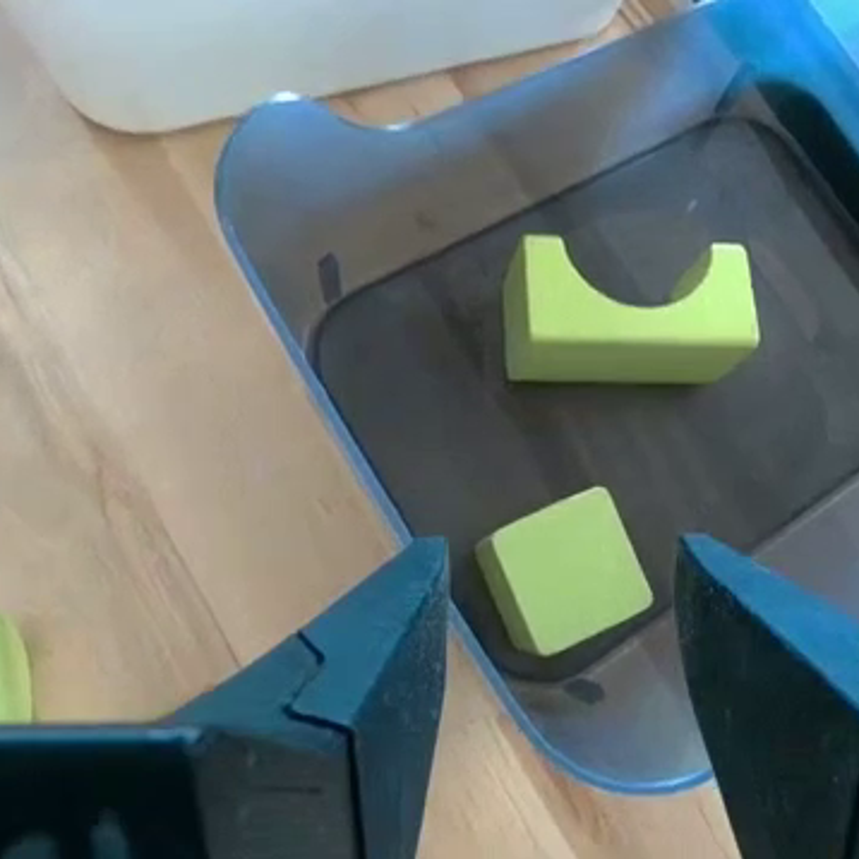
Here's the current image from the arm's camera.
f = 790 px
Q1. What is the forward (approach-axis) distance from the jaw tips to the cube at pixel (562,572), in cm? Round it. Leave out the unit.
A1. 6

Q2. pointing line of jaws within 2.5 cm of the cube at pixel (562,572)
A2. no

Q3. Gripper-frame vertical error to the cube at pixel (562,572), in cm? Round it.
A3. down: 4

